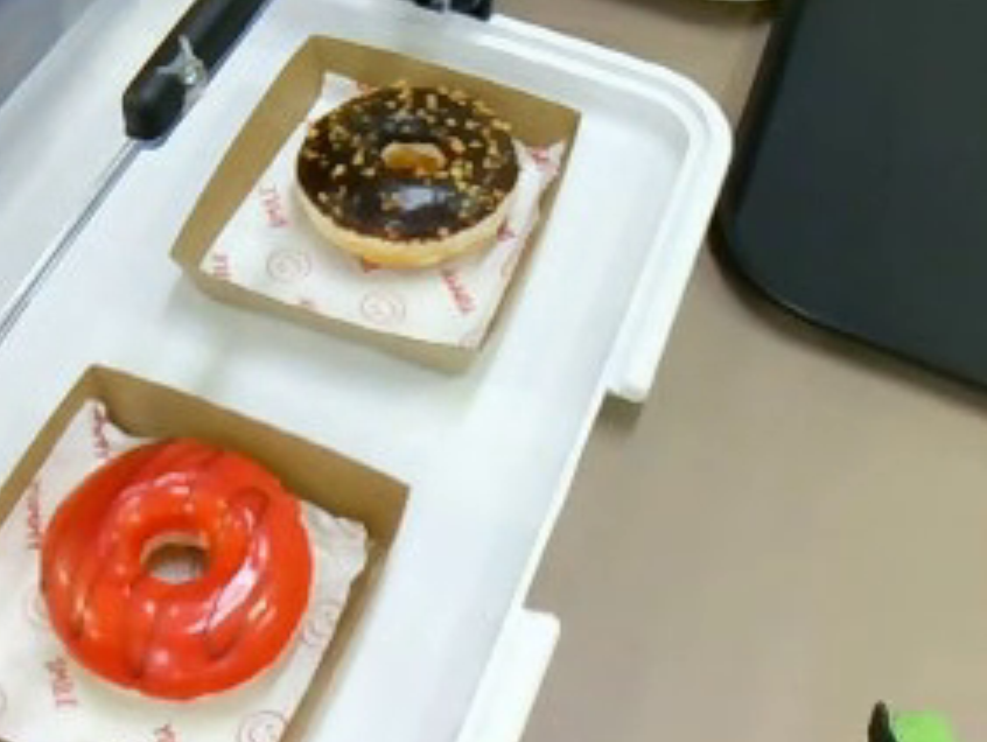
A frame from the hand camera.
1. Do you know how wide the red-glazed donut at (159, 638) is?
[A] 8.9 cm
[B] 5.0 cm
A
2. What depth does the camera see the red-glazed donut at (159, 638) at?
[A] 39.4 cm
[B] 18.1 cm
A
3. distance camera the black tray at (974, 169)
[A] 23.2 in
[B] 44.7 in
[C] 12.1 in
A
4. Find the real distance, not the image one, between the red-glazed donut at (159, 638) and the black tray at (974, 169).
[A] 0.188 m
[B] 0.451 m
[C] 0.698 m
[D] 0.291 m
B
